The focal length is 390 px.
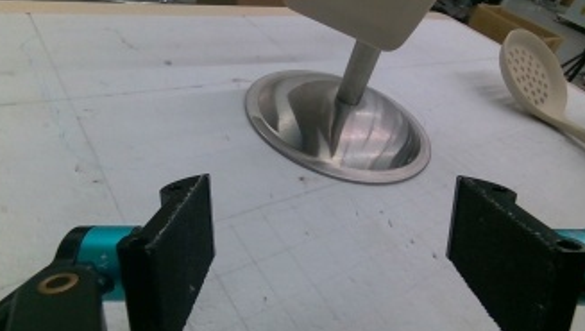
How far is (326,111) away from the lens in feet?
0.978

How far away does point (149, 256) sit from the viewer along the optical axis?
0.069 metres

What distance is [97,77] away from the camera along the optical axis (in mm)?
274

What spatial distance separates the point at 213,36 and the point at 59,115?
0.177 m

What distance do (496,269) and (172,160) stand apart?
0.187 meters

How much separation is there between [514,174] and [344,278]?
0.203 meters

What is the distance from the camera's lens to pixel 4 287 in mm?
149

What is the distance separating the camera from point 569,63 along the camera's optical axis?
197.6cm

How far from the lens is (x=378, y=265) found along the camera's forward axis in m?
0.204

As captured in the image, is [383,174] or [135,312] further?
[383,174]

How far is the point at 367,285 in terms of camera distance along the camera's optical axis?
0.629ft

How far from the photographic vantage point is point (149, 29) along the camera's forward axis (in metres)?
0.351

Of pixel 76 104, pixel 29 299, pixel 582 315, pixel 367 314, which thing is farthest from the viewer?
pixel 76 104

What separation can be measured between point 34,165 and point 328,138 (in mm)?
176

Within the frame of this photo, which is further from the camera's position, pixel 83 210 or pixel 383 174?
pixel 383 174

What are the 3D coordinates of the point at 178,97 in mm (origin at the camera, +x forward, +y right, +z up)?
(279, -81, 48)

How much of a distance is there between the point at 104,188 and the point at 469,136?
0.295m

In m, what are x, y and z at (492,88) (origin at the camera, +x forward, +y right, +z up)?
(0.452, 0.233, 0.089)

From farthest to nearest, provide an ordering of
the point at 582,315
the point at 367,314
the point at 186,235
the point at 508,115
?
the point at 508,115, the point at 582,315, the point at 367,314, the point at 186,235

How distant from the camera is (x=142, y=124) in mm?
247

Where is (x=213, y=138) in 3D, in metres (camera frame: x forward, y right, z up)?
(0.253, -0.051, 0.017)

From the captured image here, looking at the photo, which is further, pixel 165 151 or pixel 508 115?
pixel 508 115

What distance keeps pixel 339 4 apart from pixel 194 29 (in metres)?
0.187
